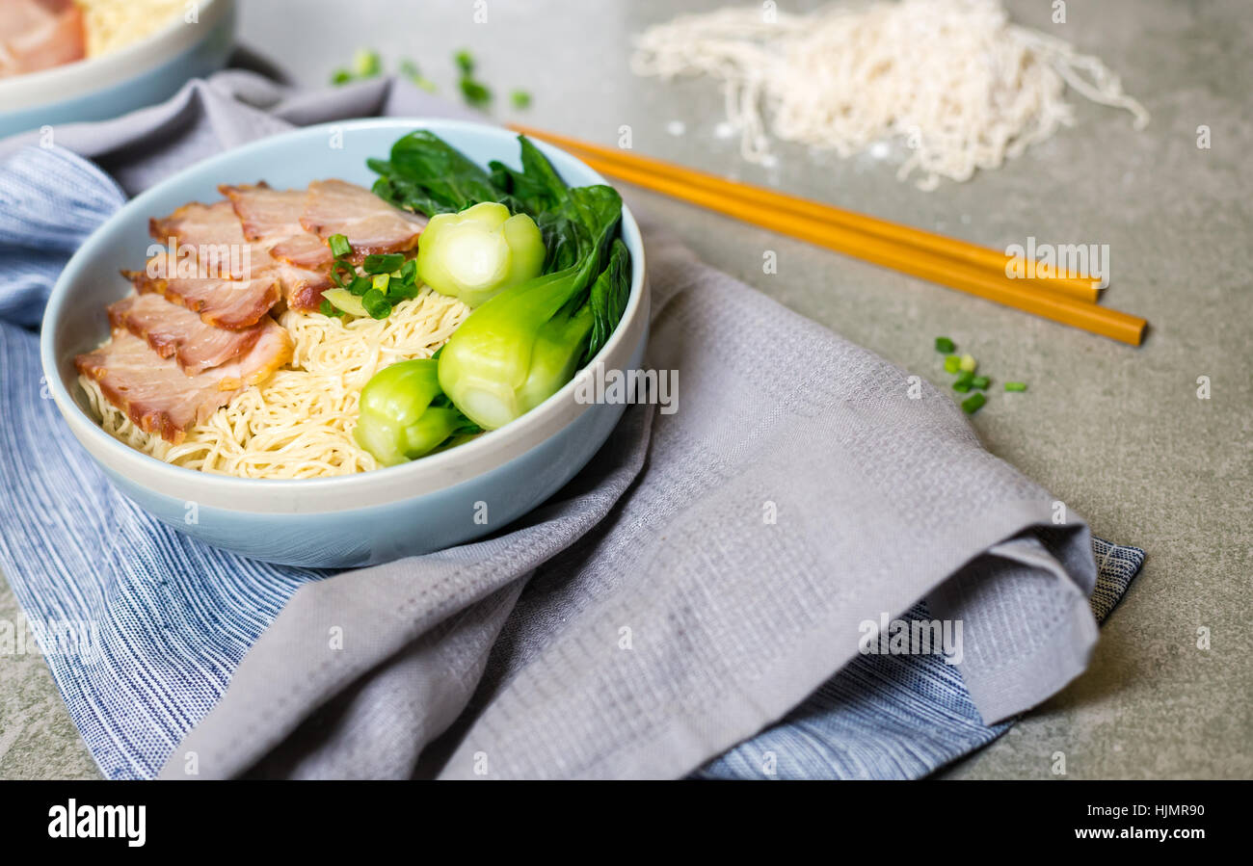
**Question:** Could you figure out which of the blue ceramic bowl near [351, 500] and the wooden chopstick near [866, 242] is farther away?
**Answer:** the wooden chopstick

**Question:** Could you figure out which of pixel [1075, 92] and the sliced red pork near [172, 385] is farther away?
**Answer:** pixel [1075, 92]

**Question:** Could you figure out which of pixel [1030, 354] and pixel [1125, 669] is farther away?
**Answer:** pixel [1030, 354]

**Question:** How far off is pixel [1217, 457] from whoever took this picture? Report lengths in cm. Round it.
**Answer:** 52 centimetres

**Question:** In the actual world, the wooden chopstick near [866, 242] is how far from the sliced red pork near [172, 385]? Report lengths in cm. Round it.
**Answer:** 26 centimetres

